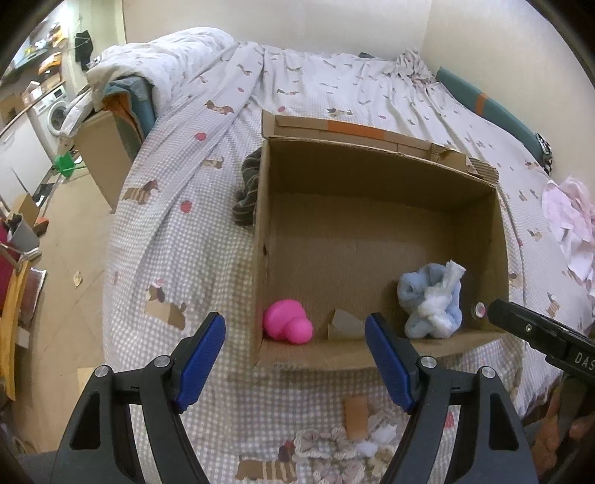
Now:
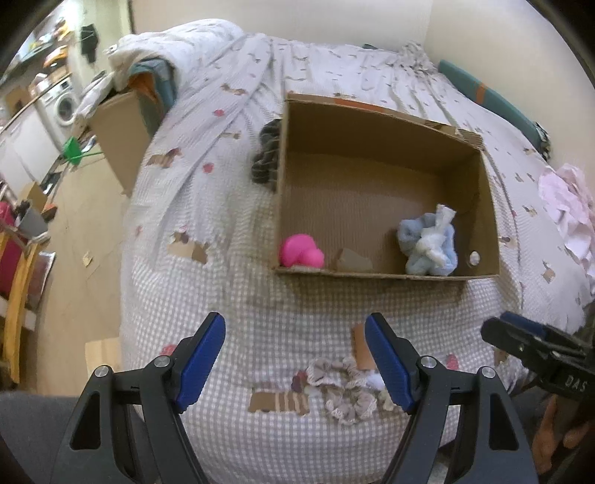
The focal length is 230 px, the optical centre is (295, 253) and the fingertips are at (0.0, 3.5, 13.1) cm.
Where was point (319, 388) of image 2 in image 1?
[306, 458]
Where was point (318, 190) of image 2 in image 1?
[308, 239]
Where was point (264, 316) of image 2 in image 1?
[248, 391]
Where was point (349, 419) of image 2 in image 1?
out of view
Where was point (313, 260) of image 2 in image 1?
[300, 332]
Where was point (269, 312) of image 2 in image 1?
[252, 388]
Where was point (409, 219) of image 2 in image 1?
[412, 271]
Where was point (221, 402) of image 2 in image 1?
[209, 469]
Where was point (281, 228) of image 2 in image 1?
[263, 293]
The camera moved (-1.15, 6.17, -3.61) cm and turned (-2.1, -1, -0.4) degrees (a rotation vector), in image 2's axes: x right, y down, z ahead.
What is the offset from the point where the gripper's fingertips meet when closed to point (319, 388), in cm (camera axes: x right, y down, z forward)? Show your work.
Match in image 1: (306, 458)
Lens distortion: too large to triangulate
Depth ≈ 21.0 cm
Right of the camera ≈ 2.5 cm
Down from the camera ≈ 14.2 cm
From the fingertips = (right, down, depth) - fingertips = (2.5, 14.2, 21.0) - (0.0, 3.5, 13.1) = (2.5, 10.7, 7.9) cm
Would the fingertips close on that exact spot? no
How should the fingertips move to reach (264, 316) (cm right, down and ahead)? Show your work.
Match in image 1: (248, 391)
Lens distortion: too large to triangulate
Depth ≈ 23.4 cm
Right of the camera ≈ -3.2 cm
Down from the camera ≈ 6.6 cm
From the fingertips = (right, down, depth) - fingertips = (-3.2, 6.6, 23.4) - (0.0, 3.5, 13.1) = (-3.2, 3.1, 10.3) cm
Would the fingertips close on that exact spot? no
